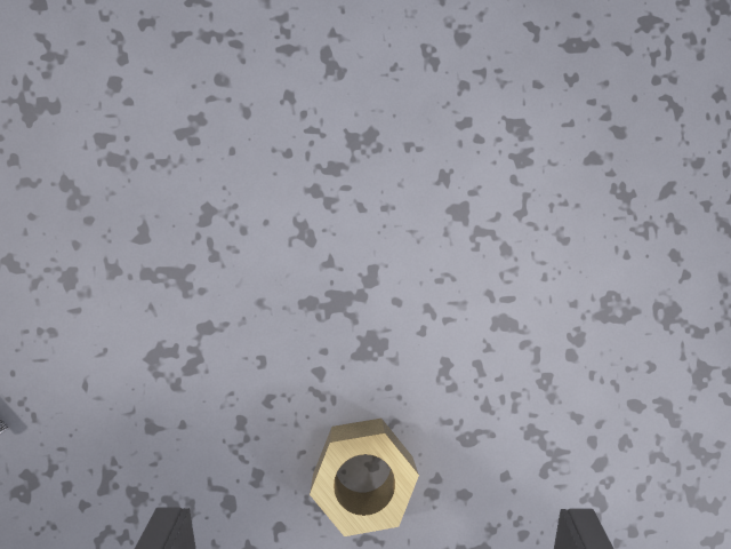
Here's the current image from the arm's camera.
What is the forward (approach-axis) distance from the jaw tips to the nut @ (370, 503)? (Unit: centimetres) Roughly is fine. 6 cm
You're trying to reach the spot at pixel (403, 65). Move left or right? right
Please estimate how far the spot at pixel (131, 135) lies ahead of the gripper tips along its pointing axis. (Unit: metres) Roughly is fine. 0.10 m
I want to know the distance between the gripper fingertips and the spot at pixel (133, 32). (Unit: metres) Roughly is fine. 0.18 m
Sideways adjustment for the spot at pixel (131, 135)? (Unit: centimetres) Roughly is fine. left 9 cm
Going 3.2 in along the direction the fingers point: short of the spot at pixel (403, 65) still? yes
